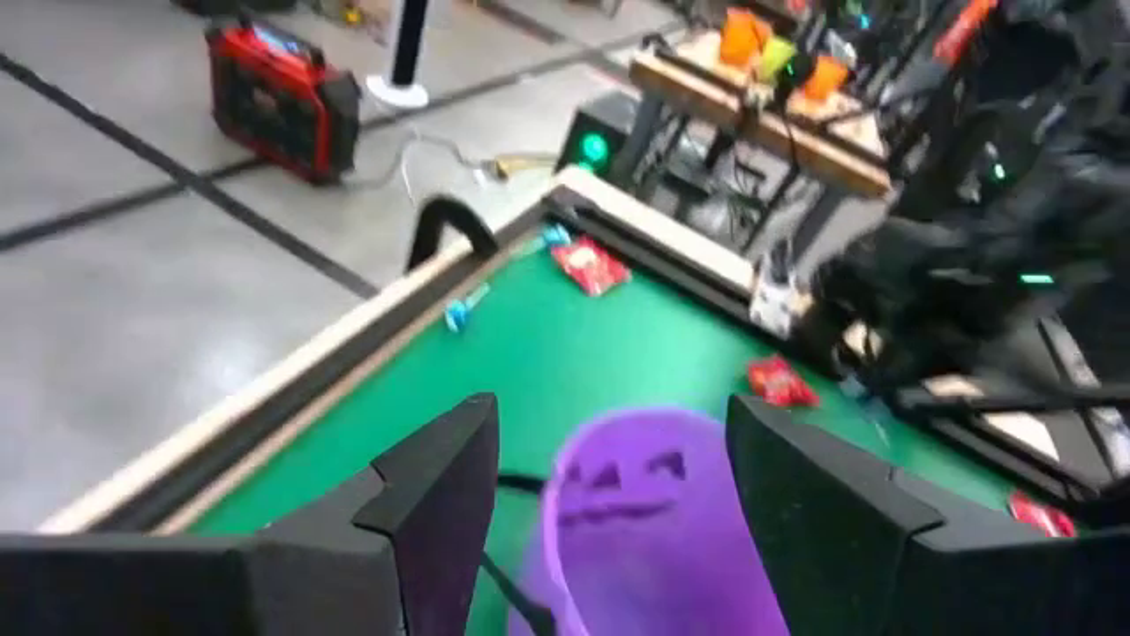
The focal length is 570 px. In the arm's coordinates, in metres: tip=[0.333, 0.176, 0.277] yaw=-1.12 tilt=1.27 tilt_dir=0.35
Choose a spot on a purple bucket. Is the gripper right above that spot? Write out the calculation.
Purple bucket: pixel (654, 514)
Where the gripper would land: below the picture
Offset right in the picture ≈ 0.123 m
Offset up in the picture ≈ 0.154 m
Picture right, in the arm's axes = (cos(yaw), sin(yaw)) = (cos(-1.12), sin(-1.12)) = (0.436, -0.900)
Picture up, in the arm's axes = (-sin(yaw), cos(yaw)) = (0.900, 0.436)
Move = offset right × picture right + offset up × picture up = 0.123 × (0.436, -0.900) + 0.154 × (0.900, 0.436) = (0.192, -0.044) m
Target = tip + move = (0.333, 0.176) + (0.192, -0.044) = (0.525, 0.132) m
Distance to move = √(0.192² + (-0.044)²) = 0.197 m
Lined up (within 0.02 m)? 0.197 ≥ 0.02, so no
